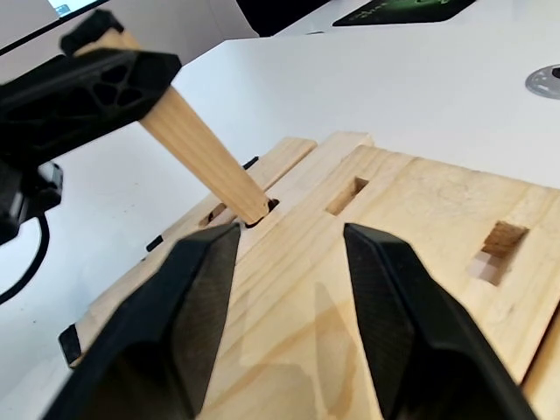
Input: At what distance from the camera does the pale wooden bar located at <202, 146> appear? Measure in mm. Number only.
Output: 146
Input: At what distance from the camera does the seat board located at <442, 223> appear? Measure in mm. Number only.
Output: 135
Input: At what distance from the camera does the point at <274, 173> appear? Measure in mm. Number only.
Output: 218
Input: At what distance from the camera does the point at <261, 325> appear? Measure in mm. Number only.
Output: 130
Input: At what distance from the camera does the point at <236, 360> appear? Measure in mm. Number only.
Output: 122
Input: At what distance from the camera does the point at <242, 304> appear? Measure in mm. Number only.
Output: 141
